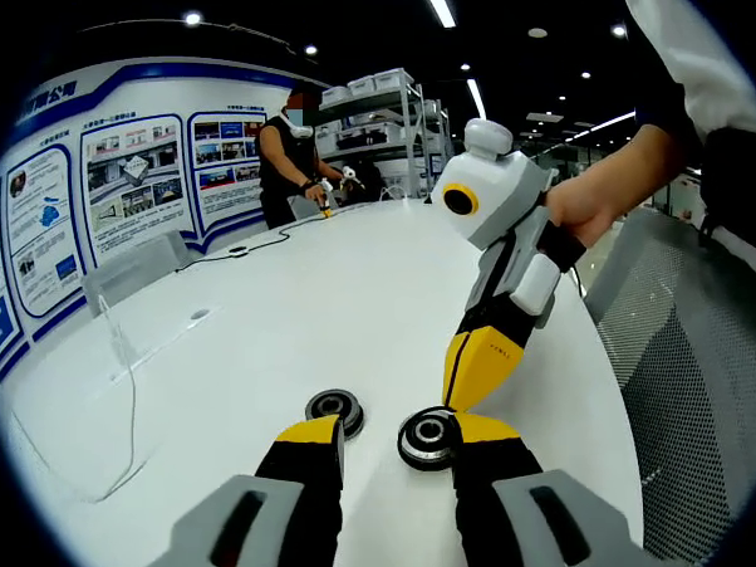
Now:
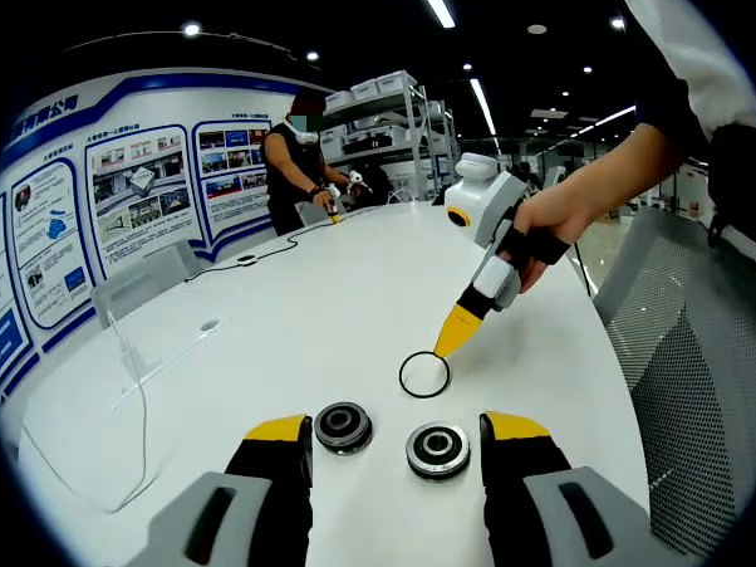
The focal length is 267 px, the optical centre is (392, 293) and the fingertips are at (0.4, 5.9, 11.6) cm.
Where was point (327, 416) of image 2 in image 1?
[318, 403]
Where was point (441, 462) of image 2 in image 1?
[433, 449]
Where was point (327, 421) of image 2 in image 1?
[318, 408]
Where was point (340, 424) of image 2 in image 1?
[332, 410]
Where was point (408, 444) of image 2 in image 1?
[400, 431]
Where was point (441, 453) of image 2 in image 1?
[433, 440]
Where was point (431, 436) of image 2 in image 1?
[423, 424]
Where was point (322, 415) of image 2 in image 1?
[313, 401]
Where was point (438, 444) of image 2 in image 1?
[431, 431]
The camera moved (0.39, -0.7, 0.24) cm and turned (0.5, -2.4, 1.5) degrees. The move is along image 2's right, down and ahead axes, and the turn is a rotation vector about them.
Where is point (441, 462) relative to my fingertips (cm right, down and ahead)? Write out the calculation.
Match in image 1: (433, 449)
Lens distortion: too large to triangulate
Depth by eye ≈ 13.9 cm
Right of the camera ≈ 3.0 cm
Down from the camera ≈ 10.4 cm
Offset = (right, down, depth) − fingertips = (3.0, 10.4, 13.9) − (0.4, 5.9, 11.6) = (2.6, 4.5, 2.3) cm
Between the fingers? no
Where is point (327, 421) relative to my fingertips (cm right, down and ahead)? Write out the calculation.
Match in image 1: (318, 408)
Lens distortion: too large to triangulate
Depth by eye ≈ 17.8 cm
Right of the camera ≈ -4.8 cm
Down from the camera ≈ 9.5 cm
Offset = (right, down, depth) − fingertips = (-4.8, 9.5, 17.8) − (0.4, 5.9, 11.6) = (-5.2, 3.6, 6.2) cm
Between the fingers? no
